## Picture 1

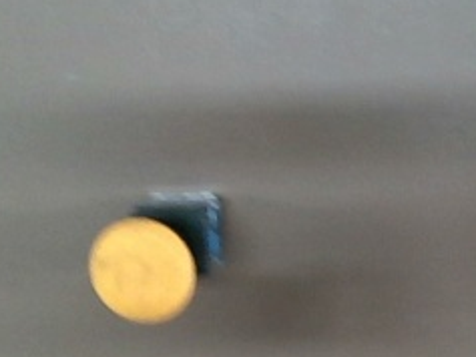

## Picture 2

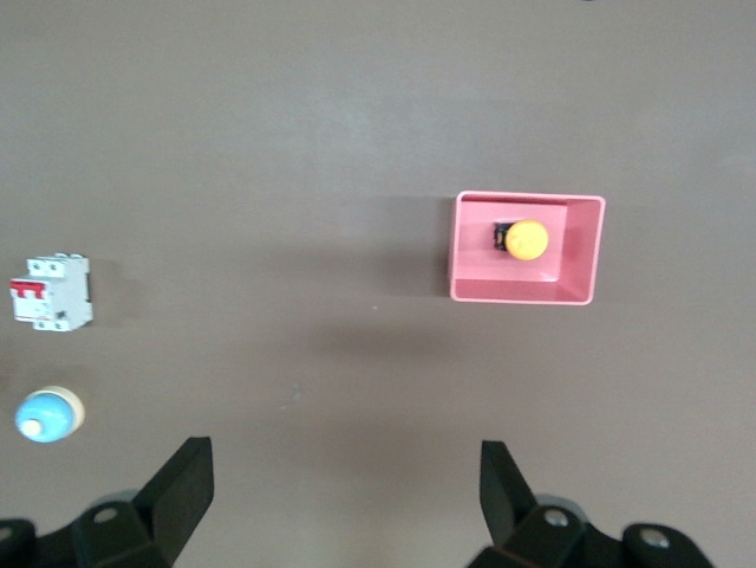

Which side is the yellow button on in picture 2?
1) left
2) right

2

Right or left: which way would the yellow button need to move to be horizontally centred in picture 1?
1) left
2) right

2

